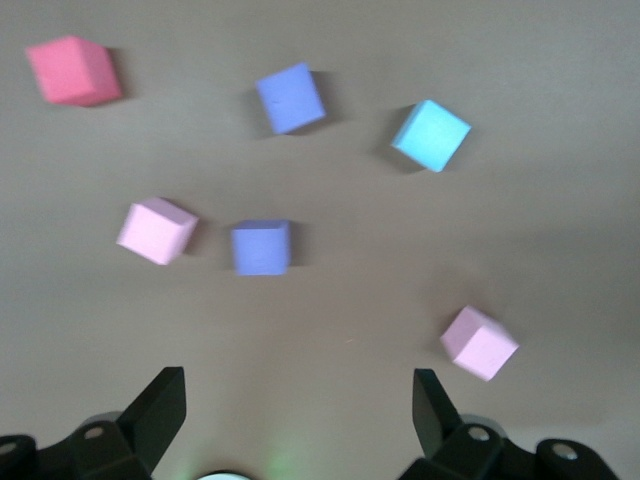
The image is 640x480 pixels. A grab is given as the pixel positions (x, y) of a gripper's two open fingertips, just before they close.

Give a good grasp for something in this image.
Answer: [[399, 118], [454, 155]]

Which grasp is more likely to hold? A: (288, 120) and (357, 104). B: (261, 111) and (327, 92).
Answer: B

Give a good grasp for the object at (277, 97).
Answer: [[263, 114], [325, 87]]

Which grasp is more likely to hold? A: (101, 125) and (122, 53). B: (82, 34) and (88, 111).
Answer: B

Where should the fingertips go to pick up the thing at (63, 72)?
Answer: [[66, 34], [91, 113]]

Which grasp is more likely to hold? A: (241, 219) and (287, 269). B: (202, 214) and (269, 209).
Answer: A

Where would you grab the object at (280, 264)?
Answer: [[233, 245], [296, 245]]

